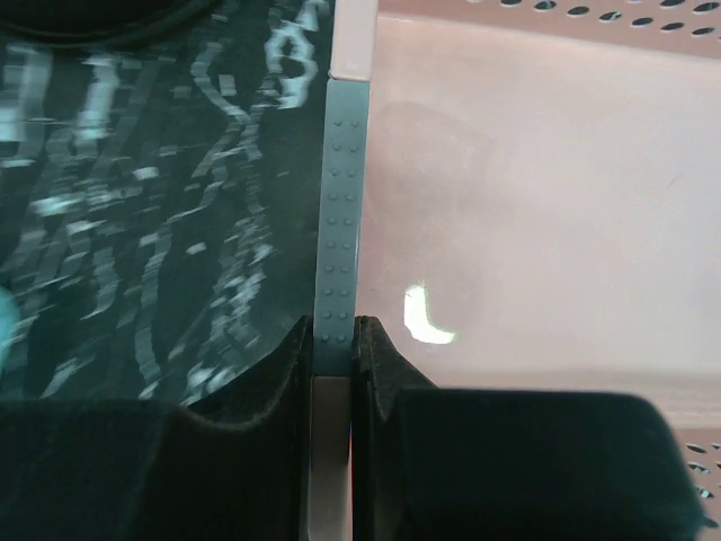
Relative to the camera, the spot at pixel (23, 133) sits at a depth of 23.6 centimetres.
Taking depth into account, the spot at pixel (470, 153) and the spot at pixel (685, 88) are 11.7 centimetres apart.
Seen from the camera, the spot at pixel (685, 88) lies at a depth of 22.3 centimetres.
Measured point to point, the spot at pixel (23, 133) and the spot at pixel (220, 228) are 11.7 centimetres apart.
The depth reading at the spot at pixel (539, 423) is 3.2 centimetres.
